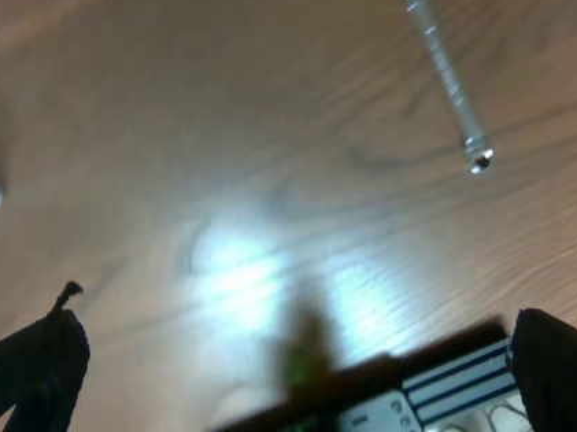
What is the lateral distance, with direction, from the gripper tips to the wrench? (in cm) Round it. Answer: 14 cm to the right or so.
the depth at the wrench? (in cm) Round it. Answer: It's roughly 35 cm from the lens.
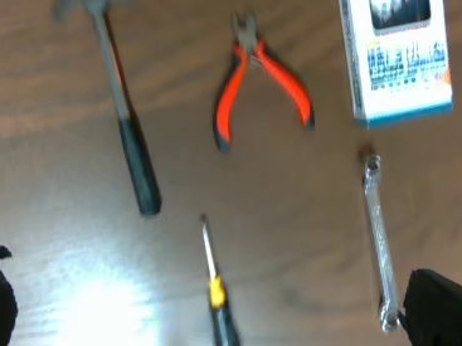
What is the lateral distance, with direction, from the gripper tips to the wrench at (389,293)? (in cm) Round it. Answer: 16 cm to the right or so.
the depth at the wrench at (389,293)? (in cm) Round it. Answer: It's roughly 37 cm from the lens.
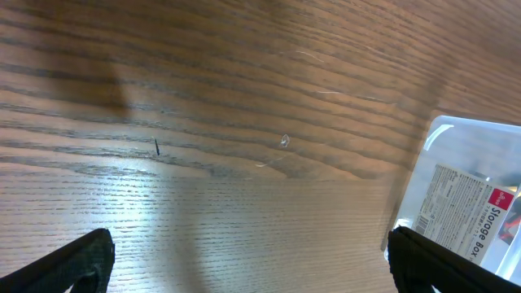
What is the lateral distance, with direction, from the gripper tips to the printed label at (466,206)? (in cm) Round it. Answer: 16 cm to the right or so.
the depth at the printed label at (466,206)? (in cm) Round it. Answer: It's roughly 21 cm from the lens.
